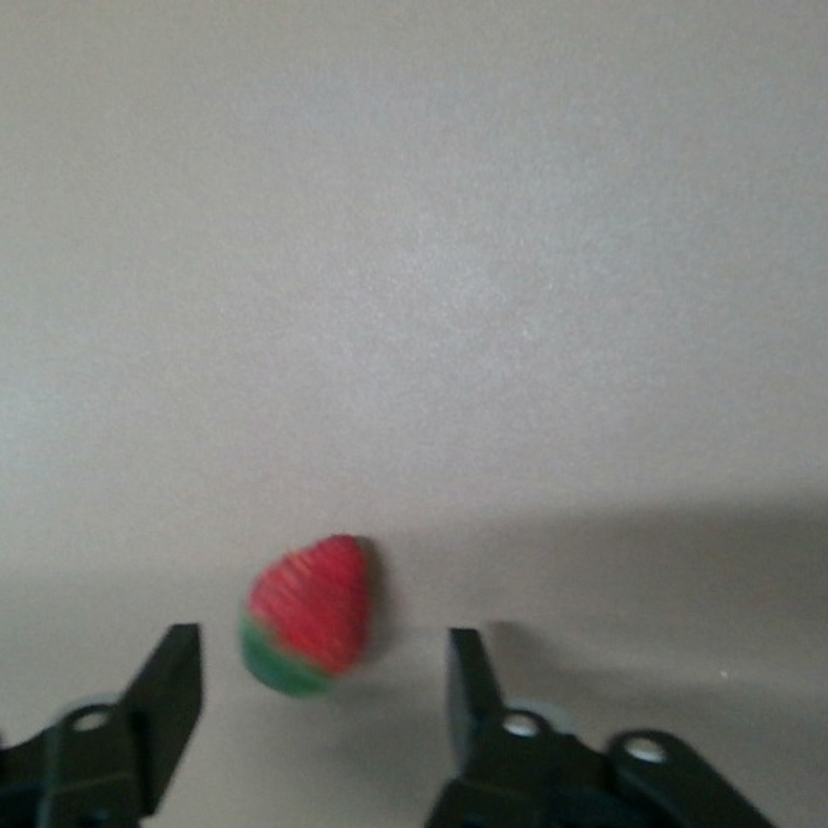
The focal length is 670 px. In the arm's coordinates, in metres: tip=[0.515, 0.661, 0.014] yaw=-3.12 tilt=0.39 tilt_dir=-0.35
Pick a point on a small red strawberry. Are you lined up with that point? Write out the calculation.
Small red strawberry: at (307, 608)
Where the gripper would land: (342, 648)
Gap right in the image ≈ -0.009 m
Gap up in the image ≈ 0.010 m
Image right, in the arm's axes = (cos(yaw), sin(yaw)) = (cos(-3.12), sin(-3.12)) = (-1.000, -0.022)
Image up, in the arm's axes = (-sin(yaw), cos(yaw)) = (0.022, -1.000)
Move = gap right * image right + gap up * image up = -0.009 * (-1.000, -0.022) + 0.010 * (0.022, -1.000) = (0.009, -0.010) m
New position = tip + move = (0.515, 0.661) + (0.009, -0.010) = (0.524, 0.651) m
Length of the move = sqrt(0.009^2 + (-0.010)^2) = 0.013 m
Lined up (within 0.02 m)? 0.013 < 0.02, so yes
